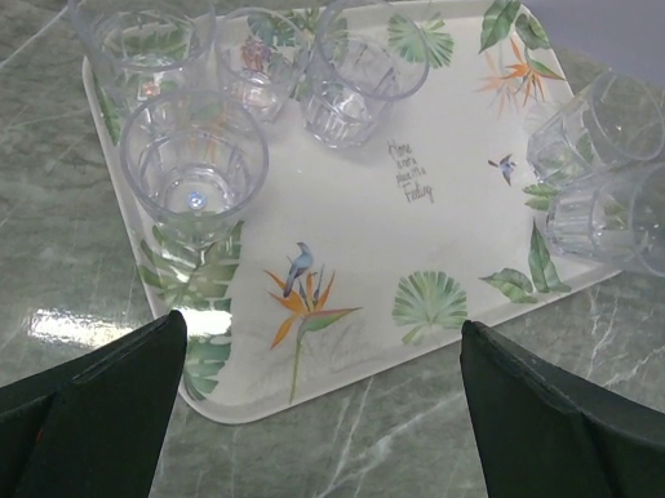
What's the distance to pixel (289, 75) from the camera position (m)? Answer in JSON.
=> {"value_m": 0.433}
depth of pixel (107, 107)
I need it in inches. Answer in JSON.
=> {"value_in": 14.9}
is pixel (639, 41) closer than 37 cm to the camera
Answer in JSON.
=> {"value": false}
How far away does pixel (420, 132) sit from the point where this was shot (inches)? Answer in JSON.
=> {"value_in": 18.0}
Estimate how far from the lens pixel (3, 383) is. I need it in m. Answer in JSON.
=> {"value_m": 0.314}
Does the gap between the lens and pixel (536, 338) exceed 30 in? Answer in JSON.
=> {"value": false}
